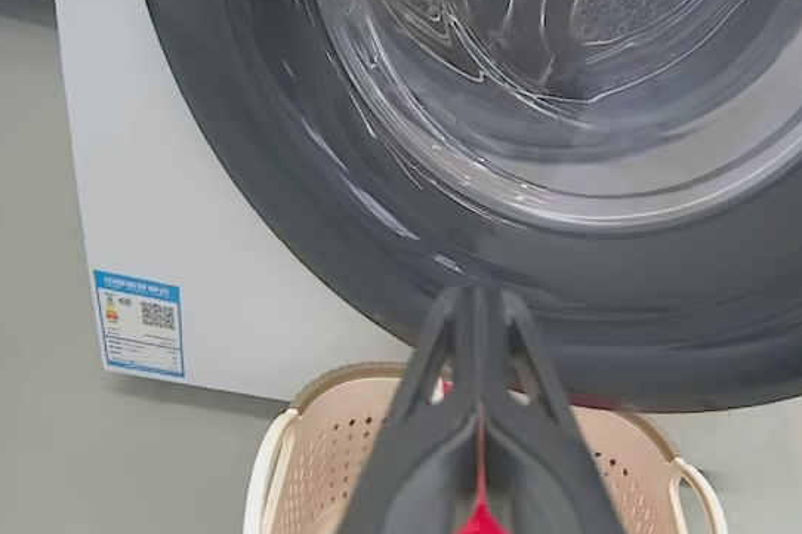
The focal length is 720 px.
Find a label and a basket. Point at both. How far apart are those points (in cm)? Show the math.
Label: at (139, 305), depth: about 54.5 cm
Basket: at (317, 445), depth: about 47.4 cm
Difference in the image plane: about 17.2 cm
Depth difference = 54.5 - 47.4 = 7.1 cm
Distance = sqrt(difference in the image plane^2 + depth difference^2) = sqrt(17.2^2 + 7.1^2) = 18.6 cm
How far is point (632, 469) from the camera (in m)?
0.483
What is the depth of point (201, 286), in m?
0.529
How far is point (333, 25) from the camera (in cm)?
38.4
